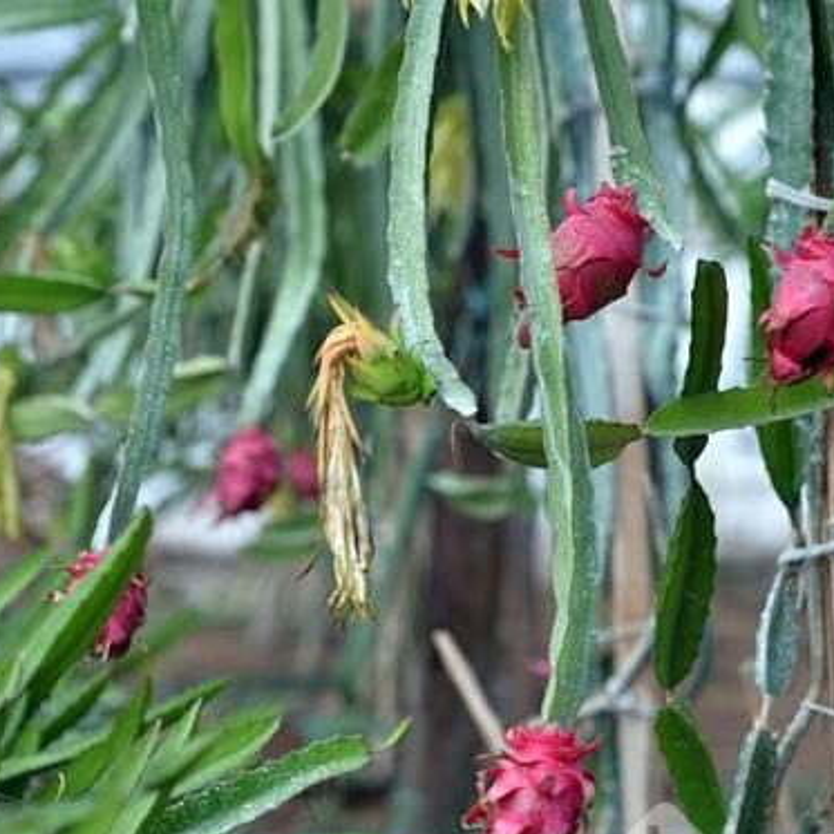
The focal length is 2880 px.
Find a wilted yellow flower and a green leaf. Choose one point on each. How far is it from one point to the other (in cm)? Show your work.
Wilted yellow flower: pixel (343, 443), depth ≈ 210.2 cm
Green leaf: pixel (555, 385), depth ≈ 202.5 cm
Difference in the image plane ≈ 16.0 cm
Depth difference = 210.2 - 202.5 = 7.7 cm
Total distance = √(difference in the image plane² + depth difference²) = √(16.0² + 7.7²) = 17.8 cm
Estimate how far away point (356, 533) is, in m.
2.117
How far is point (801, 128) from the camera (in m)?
2.409
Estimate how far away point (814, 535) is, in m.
2.425
